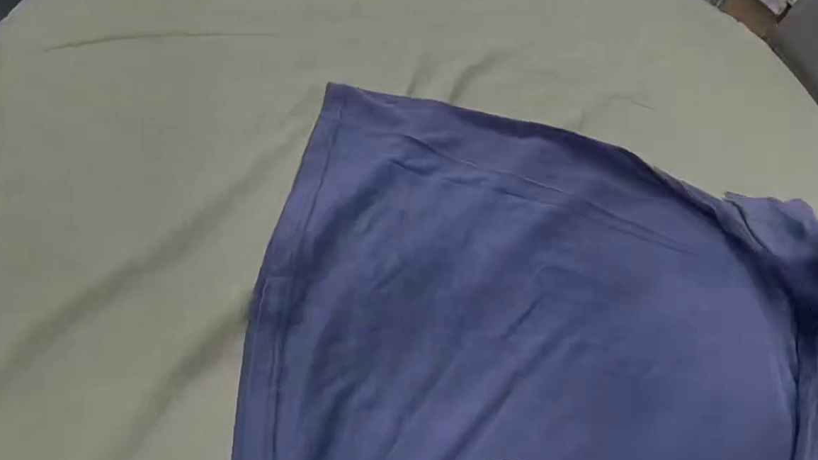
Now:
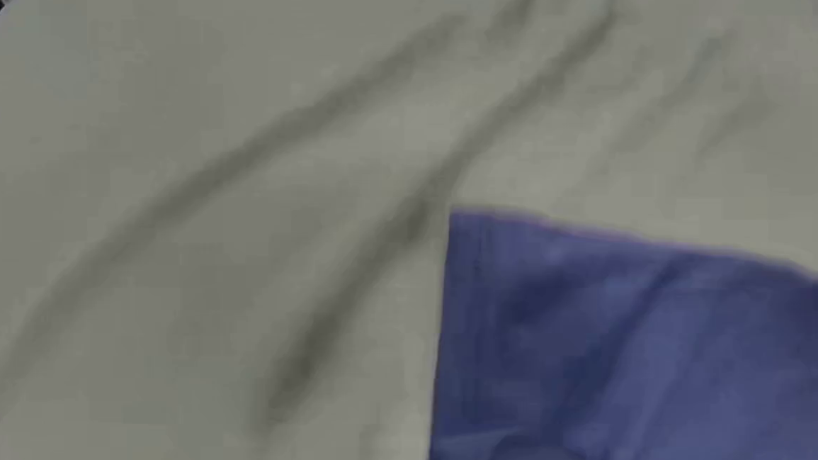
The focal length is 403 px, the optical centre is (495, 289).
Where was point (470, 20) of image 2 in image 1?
[309, 119]
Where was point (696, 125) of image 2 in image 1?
[538, 207]
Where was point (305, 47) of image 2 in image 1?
[161, 160]
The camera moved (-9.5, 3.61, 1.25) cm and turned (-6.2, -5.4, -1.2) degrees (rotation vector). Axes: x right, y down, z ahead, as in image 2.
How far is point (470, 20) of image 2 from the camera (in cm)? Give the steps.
In image 1: (309, 119)
Lens distortion: too large to triangulate
Depth by eye ≈ 25.3 cm
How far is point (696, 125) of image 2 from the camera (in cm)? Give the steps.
In image 1: (538, 207)
Lens distortion: too large to triangulate
Depth by eye ≈ 27.3 cm
